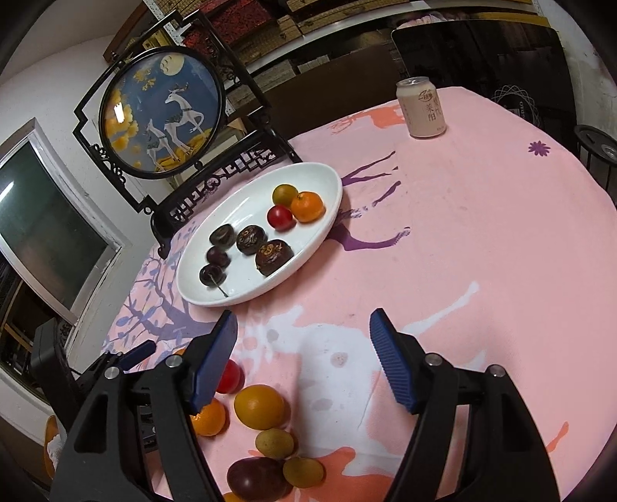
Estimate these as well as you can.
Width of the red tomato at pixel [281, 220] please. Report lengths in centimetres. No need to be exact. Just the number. 3
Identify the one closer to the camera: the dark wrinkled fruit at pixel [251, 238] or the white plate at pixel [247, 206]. dark wrinkled fruit
